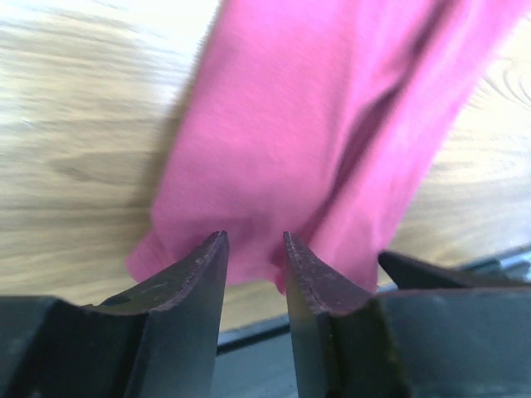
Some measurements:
The side-to-side move that centers the gripper on the red cloth seen at (325, 105) is 35 millimetres to the right.
In camera coordinates, the red cloth seen at (325, 105) has a depth of 164 millimetres.
